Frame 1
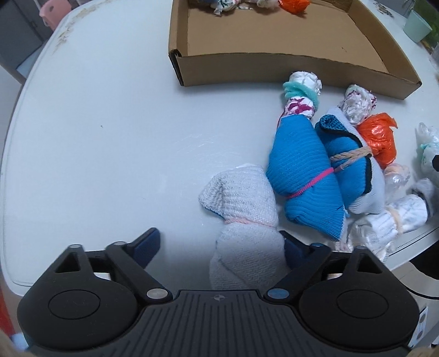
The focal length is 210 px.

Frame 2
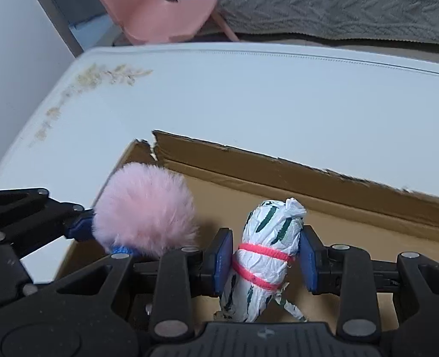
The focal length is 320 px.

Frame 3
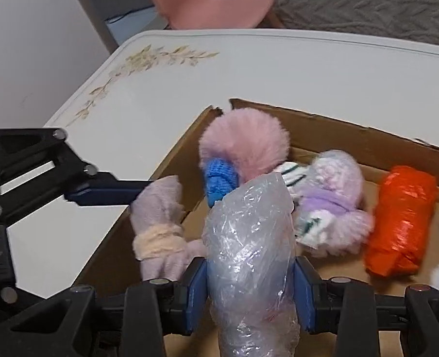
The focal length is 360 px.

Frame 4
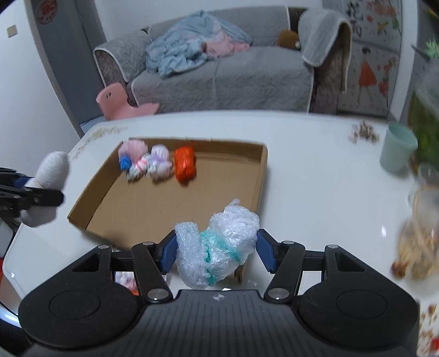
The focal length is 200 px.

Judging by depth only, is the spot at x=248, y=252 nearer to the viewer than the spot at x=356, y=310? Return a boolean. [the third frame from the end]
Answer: False
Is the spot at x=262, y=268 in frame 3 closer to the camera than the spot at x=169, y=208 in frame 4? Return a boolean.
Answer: True
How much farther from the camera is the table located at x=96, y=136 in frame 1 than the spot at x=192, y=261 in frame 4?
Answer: 0.064 metres
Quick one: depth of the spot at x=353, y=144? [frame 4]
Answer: About 0.345 metres
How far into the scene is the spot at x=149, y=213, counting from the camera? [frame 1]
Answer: About 0.163 metres
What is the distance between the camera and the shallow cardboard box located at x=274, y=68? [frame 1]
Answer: About 0.153 metres
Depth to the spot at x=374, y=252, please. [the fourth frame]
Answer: About 0.217 metres
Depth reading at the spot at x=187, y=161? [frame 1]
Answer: About 0.172 metres
